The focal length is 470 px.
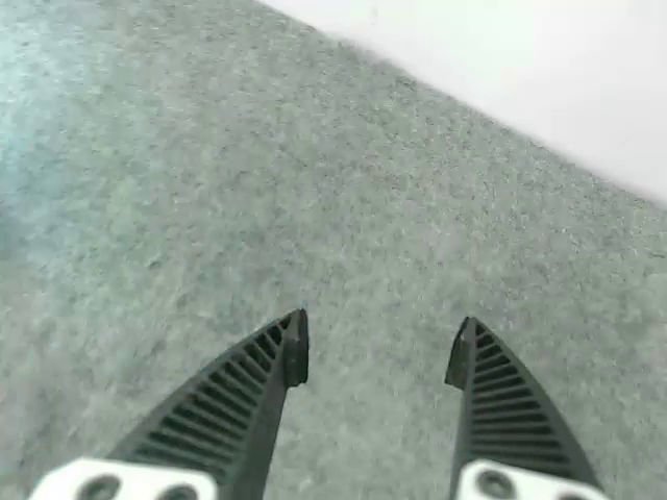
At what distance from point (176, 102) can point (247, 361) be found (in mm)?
294

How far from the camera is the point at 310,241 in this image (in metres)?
0.32

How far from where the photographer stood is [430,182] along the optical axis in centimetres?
34.9

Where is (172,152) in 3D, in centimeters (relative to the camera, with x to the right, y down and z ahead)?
(-12.1, -7.0, 33.5)

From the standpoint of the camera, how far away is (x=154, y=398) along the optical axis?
28.4 cm

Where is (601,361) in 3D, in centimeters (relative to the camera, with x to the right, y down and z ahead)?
(17.6, 7.6, 32.1)

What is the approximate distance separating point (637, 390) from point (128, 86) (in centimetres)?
41.9

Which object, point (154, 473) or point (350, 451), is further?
point (350, 451)

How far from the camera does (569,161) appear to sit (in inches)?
14.33

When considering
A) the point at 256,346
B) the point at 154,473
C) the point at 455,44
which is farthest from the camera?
the point at 455,44

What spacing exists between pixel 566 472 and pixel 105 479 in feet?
0.24

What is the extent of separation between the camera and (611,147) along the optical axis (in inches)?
13.97

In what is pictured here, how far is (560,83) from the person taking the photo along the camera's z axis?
1.117ft

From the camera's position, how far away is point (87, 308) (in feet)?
0.97

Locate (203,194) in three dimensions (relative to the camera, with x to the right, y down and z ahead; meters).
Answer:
(-0.097, -0.039, 0.326)

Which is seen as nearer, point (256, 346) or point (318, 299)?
point (256, 346)

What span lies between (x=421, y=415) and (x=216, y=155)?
225mm

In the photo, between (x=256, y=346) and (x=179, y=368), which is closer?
(x=256, y=346)

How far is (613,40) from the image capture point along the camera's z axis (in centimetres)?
30.4

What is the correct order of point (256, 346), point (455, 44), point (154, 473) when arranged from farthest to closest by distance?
point (455, 44) > point (256, 346) > point (154, 473)

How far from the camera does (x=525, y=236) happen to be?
1.128 feet

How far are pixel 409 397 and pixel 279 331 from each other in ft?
0.65

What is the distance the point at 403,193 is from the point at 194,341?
176mm
